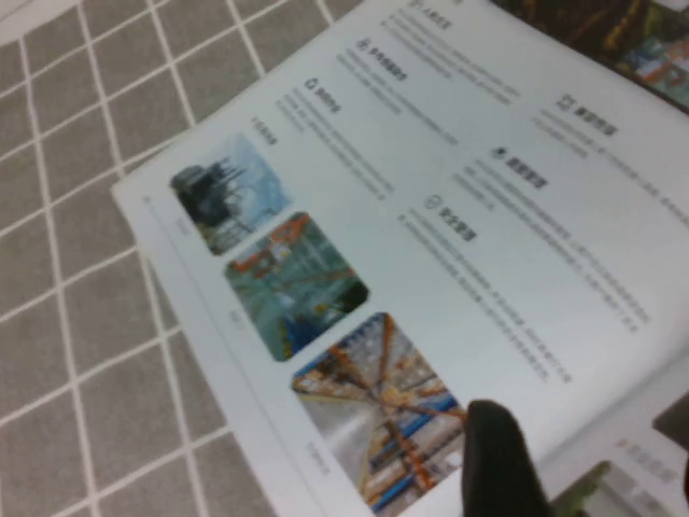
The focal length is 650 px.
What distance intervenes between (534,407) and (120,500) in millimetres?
148

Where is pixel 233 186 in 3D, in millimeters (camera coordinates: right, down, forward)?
(-45, -36, 268)

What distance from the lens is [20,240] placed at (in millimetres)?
303

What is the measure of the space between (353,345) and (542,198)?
0.08 metres

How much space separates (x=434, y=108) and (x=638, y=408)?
12.7cm

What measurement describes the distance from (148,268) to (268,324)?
0.223ft

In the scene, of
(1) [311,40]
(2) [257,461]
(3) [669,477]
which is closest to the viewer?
(3) [669,477]

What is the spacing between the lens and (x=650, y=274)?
0.637 ft

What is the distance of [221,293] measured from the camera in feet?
0.82

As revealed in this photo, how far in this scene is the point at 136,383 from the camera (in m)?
0.25

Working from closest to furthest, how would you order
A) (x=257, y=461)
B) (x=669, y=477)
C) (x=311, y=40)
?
(x=669, y=477)
(x=257, y=461)
(x=311, y=40)

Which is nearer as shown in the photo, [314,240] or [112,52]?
[314,240]

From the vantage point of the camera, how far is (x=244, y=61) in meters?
0.30

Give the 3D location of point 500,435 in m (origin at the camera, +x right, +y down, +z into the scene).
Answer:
(0.024, 0.025, 0.099)

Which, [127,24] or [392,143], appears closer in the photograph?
[392,143]

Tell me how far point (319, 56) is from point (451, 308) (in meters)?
0.13

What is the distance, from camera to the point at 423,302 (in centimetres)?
21.6

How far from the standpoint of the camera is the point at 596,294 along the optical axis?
7.82 inches

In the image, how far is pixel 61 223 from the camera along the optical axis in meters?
0.30

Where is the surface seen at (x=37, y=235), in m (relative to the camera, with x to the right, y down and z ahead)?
(-0.139, -0.017, 0.300)

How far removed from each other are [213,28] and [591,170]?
19.4cm

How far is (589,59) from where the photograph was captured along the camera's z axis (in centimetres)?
23.5

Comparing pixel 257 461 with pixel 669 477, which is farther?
pixel 257 461
